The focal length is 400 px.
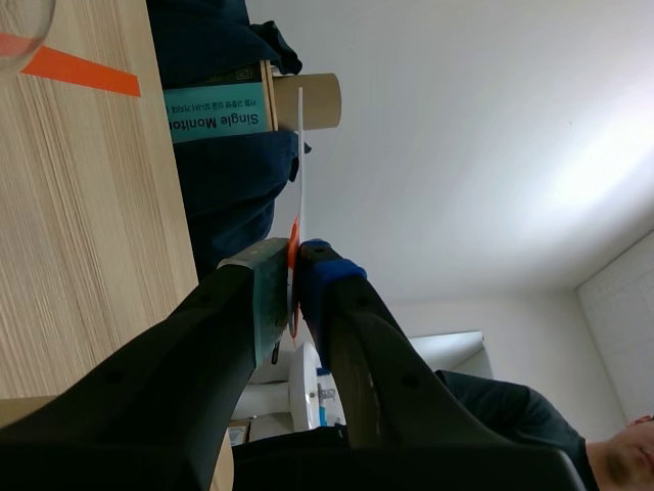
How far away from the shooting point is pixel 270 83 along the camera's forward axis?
528 millimetres

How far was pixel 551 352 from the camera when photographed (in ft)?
7.58

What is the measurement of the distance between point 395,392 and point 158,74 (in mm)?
467

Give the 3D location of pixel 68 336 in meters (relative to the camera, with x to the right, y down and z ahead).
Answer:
(-0.166, 0.058, 0.248)

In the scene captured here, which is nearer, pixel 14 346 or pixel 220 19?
pixel 14 346

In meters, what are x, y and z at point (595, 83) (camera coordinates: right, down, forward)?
(0.706, -0.431, 1.061)

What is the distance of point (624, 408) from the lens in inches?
83.13

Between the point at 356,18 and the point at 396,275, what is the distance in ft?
4.65

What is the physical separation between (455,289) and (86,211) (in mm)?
2231

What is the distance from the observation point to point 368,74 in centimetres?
101.6

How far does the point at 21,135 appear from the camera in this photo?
22.5 cm

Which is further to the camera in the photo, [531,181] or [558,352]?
[558,352]

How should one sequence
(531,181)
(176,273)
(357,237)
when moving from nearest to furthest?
1. (176,273)
2. (531,181)
3. (357,237)

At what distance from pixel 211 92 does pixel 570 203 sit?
1.51 meters

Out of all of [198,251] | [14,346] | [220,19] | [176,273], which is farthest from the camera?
[198,251]

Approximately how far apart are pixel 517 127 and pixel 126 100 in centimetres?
114.4

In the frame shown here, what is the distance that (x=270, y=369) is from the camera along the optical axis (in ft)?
7.85

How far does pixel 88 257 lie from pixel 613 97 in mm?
1334

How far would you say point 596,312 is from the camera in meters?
2.23

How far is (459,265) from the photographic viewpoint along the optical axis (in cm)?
202.8

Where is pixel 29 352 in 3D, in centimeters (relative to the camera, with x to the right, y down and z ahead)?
(-16.7, 6.0, 21.6)

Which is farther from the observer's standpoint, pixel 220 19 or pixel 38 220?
pixel 220 19

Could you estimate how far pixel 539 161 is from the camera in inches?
52.49
